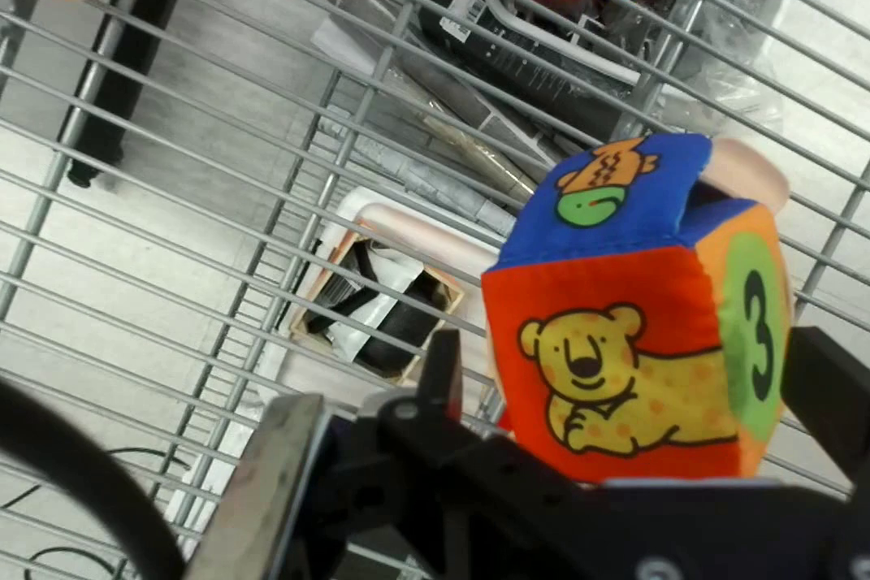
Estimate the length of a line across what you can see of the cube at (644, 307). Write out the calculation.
Real span ~ 10.6 cm
Edge pixels: (486, 311), (790, 304)
Span in the image = sqrt((790 - 486)**2 + (311 - 304)**2) = 304 px
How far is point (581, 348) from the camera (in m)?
0.19
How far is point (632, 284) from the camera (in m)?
0.17
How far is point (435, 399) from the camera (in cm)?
12.3
